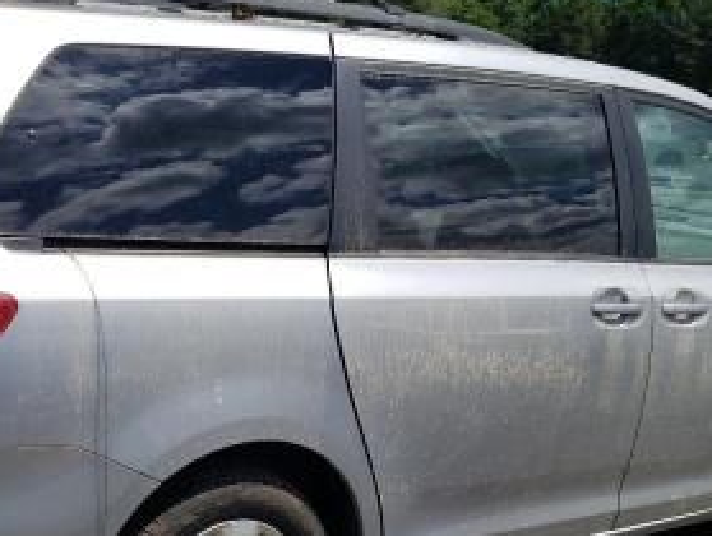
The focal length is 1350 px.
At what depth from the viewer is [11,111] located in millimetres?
2960

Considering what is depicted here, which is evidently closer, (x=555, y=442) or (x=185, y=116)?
(x=185, y=116)

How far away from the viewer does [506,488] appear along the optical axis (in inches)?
153

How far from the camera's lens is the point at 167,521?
3084 millimetres

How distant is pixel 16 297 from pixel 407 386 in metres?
1.14

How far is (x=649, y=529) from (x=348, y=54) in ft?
6.31

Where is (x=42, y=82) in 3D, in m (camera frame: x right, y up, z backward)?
(-0.70, 0.41, -3.03)

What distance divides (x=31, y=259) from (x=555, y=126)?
183 cm

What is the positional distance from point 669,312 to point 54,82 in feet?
6.91

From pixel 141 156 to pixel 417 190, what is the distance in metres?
0.86

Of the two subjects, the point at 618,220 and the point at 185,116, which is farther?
the point at 618,220

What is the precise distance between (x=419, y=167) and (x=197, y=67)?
712 mm

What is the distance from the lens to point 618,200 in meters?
4.23

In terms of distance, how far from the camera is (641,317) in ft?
13.6

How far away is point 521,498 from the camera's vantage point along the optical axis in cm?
394

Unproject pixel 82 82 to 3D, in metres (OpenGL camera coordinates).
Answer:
(-0.63, 0.42, -3.10)

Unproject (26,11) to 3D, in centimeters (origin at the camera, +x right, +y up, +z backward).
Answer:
(-75, 58, -310)

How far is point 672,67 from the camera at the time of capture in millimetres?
78855

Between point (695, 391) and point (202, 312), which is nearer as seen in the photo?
point (202, 312)

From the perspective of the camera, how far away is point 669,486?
4.43 m

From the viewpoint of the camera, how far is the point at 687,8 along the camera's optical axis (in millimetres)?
79417
